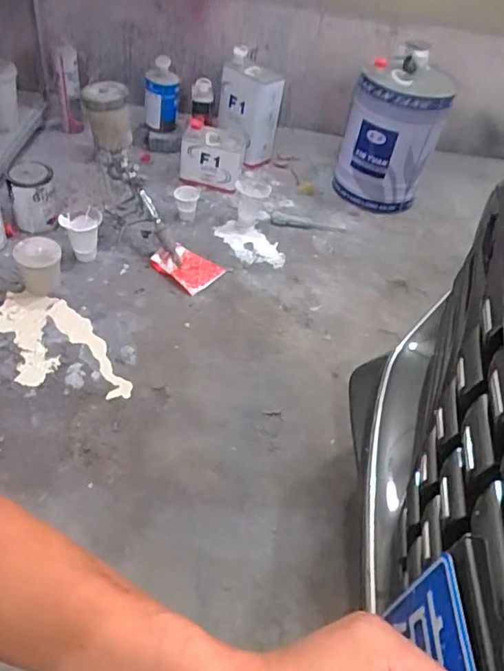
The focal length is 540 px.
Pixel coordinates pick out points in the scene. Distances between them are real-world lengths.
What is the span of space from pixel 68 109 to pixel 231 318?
0.920m

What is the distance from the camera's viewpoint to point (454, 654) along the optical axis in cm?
32.3

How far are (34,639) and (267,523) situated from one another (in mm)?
595

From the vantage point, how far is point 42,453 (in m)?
0.941

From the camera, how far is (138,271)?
1319 millimetres

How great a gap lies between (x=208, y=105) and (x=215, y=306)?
689 millimetres

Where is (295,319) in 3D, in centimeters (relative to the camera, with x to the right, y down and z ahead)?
(10.5, -3.9, 128.4)

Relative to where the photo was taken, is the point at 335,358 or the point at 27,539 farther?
the point at 335,358

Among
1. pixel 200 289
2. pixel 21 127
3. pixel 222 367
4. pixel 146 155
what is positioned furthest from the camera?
pixel 146 155

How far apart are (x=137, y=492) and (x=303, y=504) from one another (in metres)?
0.289

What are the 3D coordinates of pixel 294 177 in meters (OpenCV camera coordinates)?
(0.144, -0.541, 1.833)

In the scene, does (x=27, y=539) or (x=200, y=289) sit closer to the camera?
(x=27, y=539)

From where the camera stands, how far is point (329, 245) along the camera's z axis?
1.529 metres

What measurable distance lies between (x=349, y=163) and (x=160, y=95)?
63.5 cm

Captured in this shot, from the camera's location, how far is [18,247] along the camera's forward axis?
1149 millimetres

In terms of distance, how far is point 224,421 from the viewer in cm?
104.7

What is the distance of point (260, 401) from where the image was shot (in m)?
1.096

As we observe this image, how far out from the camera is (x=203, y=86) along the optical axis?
1586 mm

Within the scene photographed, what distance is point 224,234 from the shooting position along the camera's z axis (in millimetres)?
1469

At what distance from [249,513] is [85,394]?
0.391 meters

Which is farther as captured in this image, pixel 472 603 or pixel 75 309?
pixel 75 309

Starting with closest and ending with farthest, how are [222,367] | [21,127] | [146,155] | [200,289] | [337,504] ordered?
[337,504] → [222,367] → [200,289] → [21,127] → [146,155]

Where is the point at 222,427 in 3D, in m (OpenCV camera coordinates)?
(-0.058, 0.178, 1.038)
